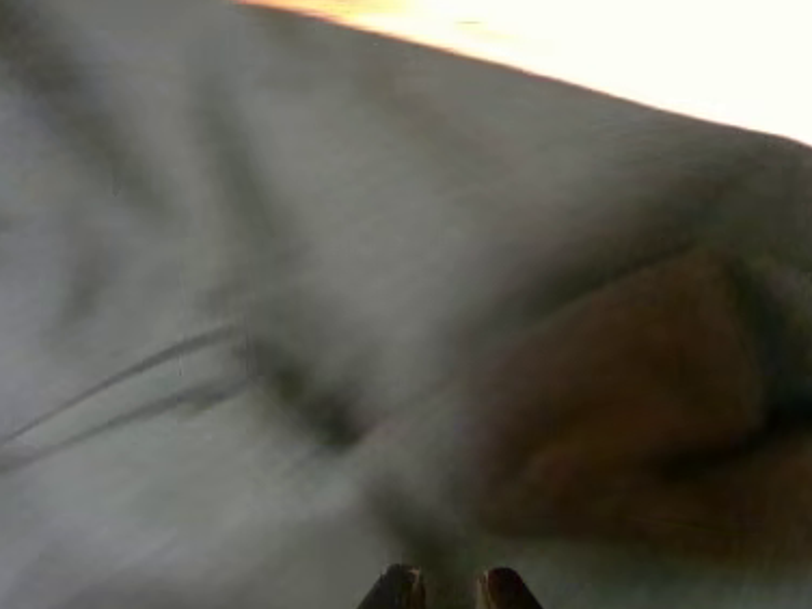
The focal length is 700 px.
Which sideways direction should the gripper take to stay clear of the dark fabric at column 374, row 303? right
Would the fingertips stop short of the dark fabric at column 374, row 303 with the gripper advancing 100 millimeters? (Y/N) N
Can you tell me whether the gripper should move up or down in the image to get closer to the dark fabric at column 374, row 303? up
